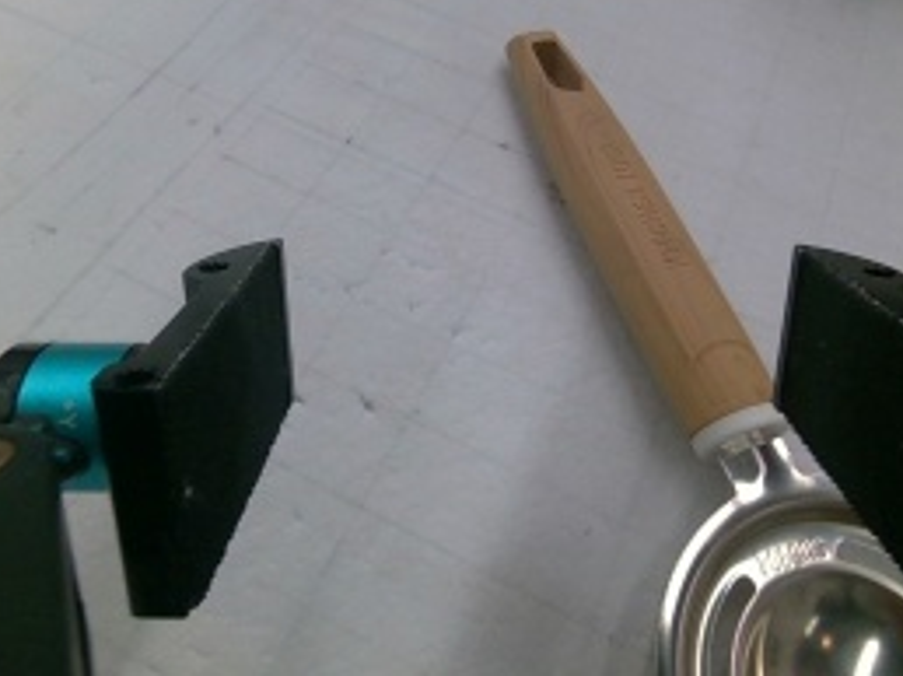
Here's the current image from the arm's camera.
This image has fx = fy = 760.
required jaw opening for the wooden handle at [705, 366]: 21 millimetres
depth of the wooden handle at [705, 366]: 148 millimetres
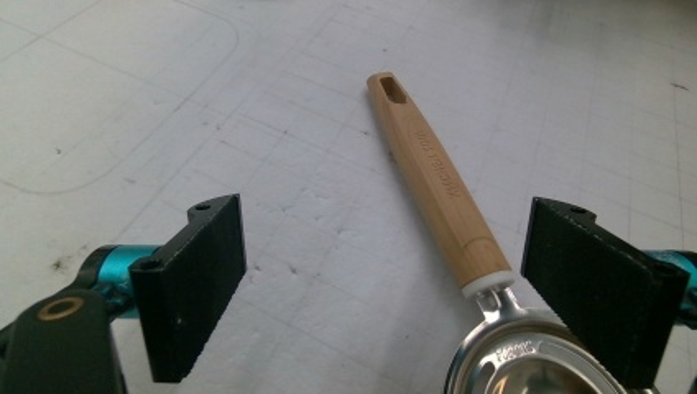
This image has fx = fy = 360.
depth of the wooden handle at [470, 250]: 131 millimetres
